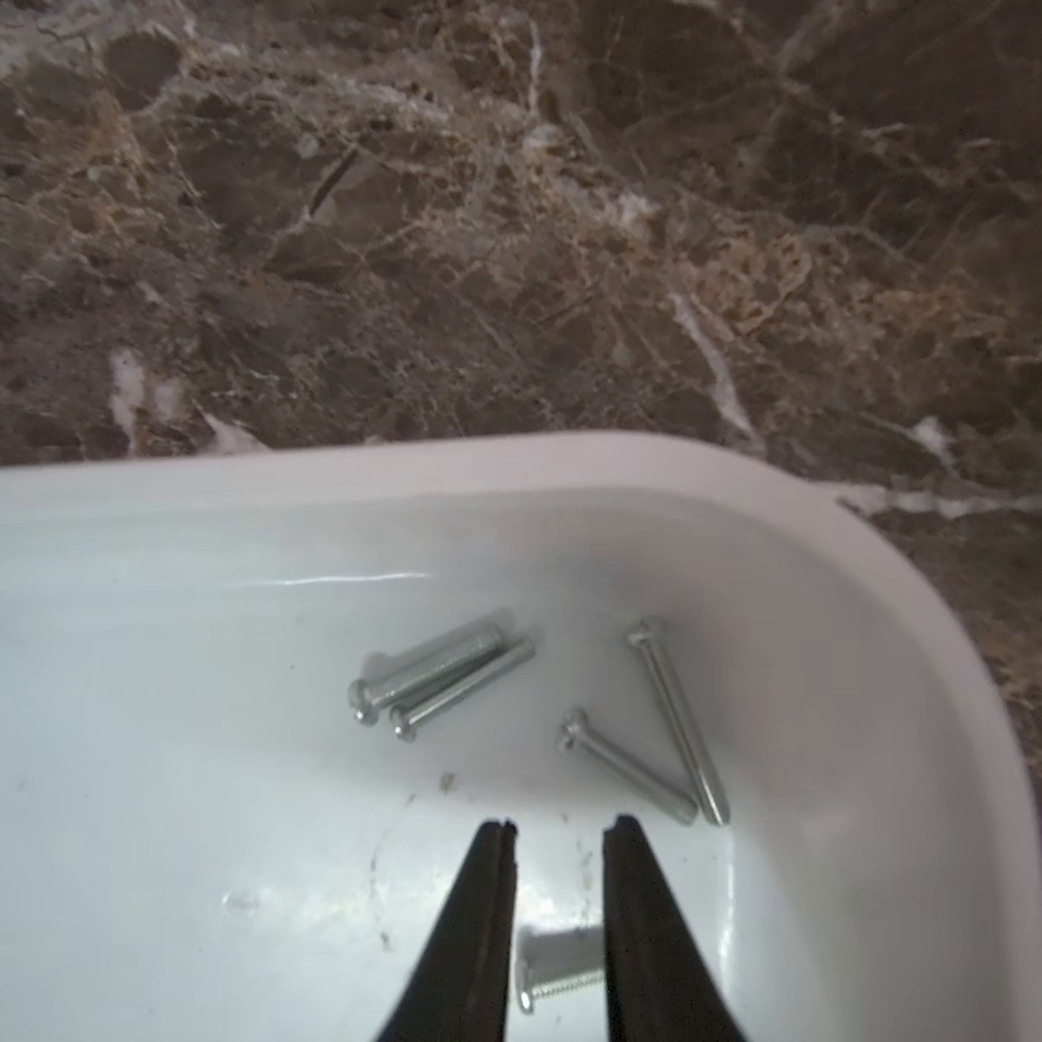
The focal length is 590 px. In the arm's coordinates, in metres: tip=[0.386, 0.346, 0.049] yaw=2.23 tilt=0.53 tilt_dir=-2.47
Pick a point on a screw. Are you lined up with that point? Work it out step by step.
Screw: pixel (581, 740)
Spot straight below the gripper: (553, 782)
Offset right in the image ≈ 0.006 m
Offset up in the image ≈ 0.009 m
Image right, in the arm's axes = (cos(yaw), sin(yaw)) = (cos(2.23), sin(2.23)) = (-0.612, 0.790)
Image up, in the arm's axes = (-sin(yaw), cos(yaw)) = (-0.790, -0.612)
Move = offset right × image right + offset up × image up = 0.006 × (-0.612, 0.790) + 0.009 × (-0.790, -0.612) = (-0.011, -0.001) m
Target = tip + move = (0.386, 0.346) + (-0.011, -0.001) = (0.375, 0.345) m
Length of the move = √((-0.011)² + (-0.001)²) = 0.011 m
Lined up (within 0.02 m)? 0.011 < 0.02, so yes
